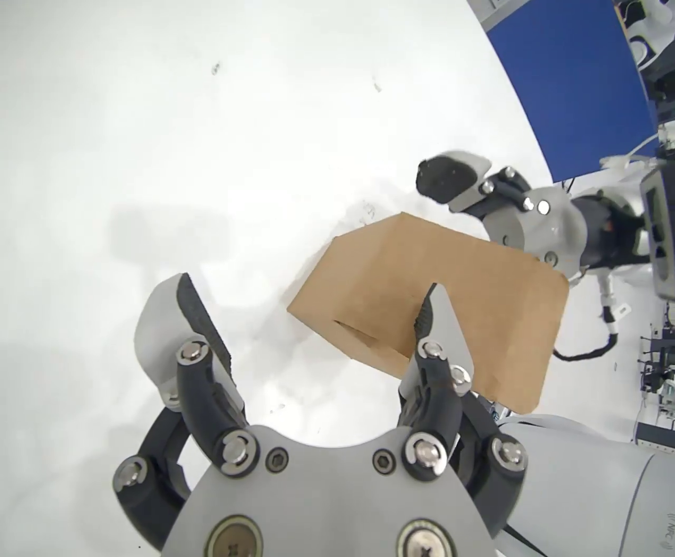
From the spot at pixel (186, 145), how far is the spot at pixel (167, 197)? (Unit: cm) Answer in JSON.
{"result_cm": 4}
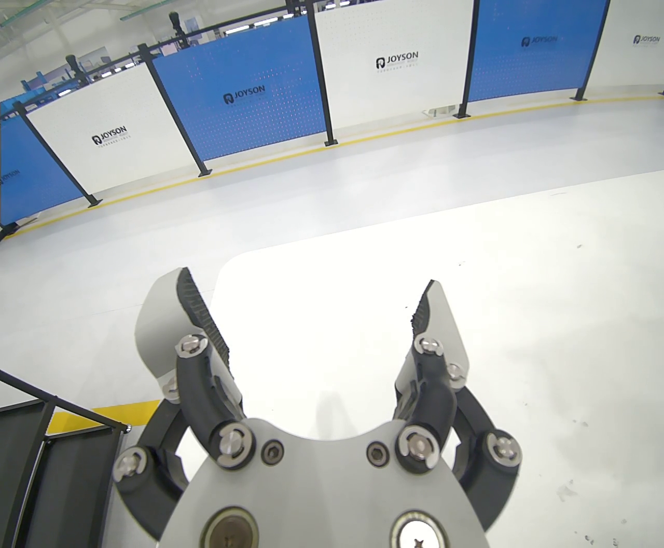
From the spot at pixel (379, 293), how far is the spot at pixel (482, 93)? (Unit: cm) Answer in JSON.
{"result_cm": 316}
